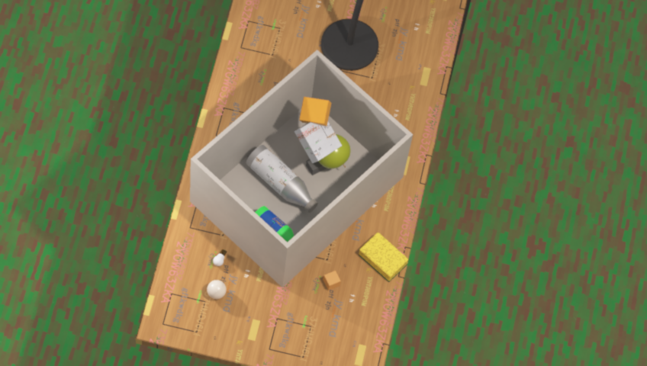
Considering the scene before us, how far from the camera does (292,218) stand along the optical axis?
4676mm

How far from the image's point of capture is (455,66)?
557.5 cm

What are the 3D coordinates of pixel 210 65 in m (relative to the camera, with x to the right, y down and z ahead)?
(-0.308, -0.318, 5.525)

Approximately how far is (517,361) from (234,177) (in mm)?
982

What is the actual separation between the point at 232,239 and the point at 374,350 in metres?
0.414

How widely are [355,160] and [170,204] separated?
76.2cm

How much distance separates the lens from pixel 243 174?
185.68 inches

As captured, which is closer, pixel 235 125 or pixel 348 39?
pixel 235 125

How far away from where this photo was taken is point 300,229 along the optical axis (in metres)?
4.665

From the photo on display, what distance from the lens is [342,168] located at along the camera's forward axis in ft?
15.550

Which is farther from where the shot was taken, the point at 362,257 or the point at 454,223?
the point at 454,223

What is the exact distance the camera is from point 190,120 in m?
5.449

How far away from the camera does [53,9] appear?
219.25 inches

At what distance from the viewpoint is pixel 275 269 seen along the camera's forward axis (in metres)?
4.553

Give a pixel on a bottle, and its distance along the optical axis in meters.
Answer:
(281, 178), 4.654 meters

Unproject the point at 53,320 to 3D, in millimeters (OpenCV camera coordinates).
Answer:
(-688, 350, 5174)

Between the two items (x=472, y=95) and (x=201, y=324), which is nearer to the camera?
(x=201, y=324)

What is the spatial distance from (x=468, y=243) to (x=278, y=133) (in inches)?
31.58
